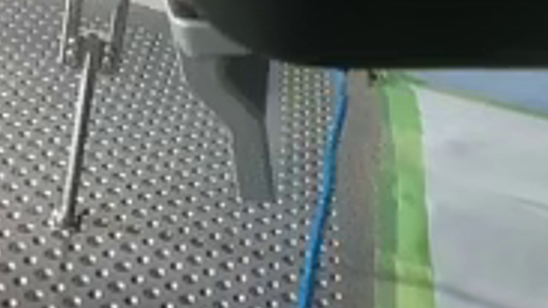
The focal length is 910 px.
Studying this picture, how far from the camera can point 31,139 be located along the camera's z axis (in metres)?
0.65

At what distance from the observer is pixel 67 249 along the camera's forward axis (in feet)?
1.80

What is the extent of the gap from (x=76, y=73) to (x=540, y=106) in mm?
565

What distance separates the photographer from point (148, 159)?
2.174 ft

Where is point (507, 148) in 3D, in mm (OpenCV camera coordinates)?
(219, -6, 839)

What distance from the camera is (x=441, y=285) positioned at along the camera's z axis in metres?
0.61

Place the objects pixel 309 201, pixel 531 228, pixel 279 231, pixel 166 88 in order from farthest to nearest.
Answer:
1. pixel 166 88
2. pixel 531 228
3. pixel 309 201
4. pixel 279 231

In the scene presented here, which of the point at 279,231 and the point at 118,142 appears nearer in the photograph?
the point at 279,231

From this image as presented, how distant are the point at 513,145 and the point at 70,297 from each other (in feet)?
1.60

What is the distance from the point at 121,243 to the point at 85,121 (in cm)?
8.0

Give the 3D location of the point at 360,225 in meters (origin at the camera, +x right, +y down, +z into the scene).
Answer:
(0.062, 0.051, 0.647)

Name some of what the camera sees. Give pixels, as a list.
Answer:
- cable (309, 267)

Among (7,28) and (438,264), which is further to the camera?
(7,28)

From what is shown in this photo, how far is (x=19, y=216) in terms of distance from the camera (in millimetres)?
570

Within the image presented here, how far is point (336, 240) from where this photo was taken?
2.048 ft

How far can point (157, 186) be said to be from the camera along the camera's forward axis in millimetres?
633

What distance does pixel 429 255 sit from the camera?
63.4cm

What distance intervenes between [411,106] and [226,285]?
1.229ft
